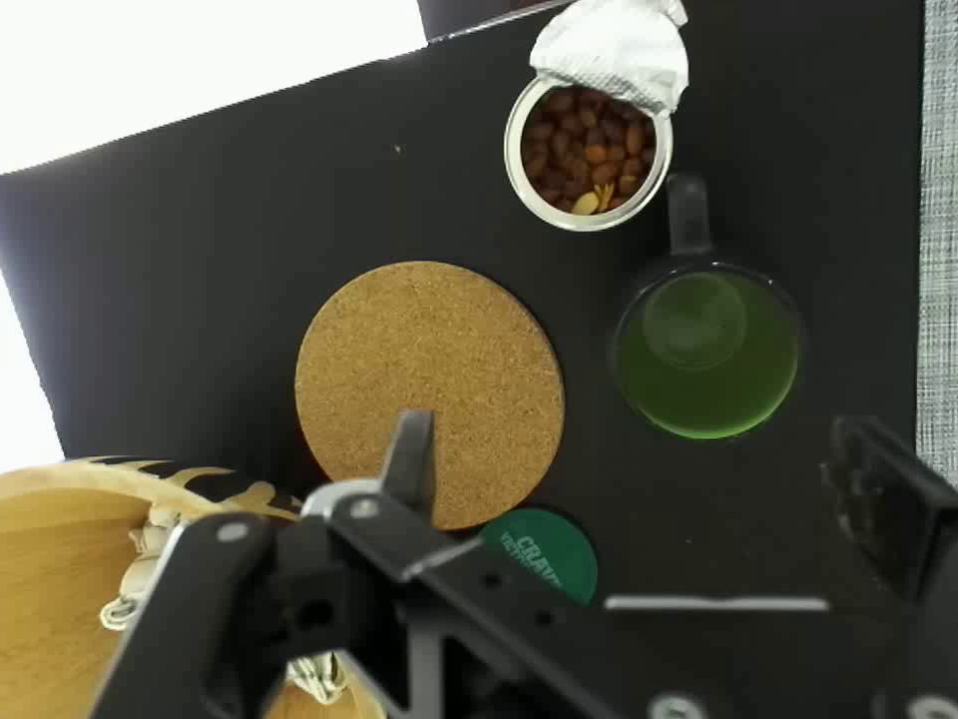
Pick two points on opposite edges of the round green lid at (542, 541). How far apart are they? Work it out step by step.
Actual size: about 7.5 cm
Opposite edges: (502, 515), (596, 576)
Apparent size = sqrt((596 - 502)^2 + (576 - 515)^2) = 112 px
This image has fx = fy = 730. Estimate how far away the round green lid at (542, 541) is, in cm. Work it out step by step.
Distance from the camera = focal length * actual size / apparent size = 730 * 7.5 / 112 = 48.9 cm
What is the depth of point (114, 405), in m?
0.546
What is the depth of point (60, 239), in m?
0.523
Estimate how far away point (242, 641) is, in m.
0.086
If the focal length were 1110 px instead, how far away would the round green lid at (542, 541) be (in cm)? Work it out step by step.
Distance from the camera = focal length * actual size / apparent size = 1110 * 7.5 / 112 = 74.3 cm
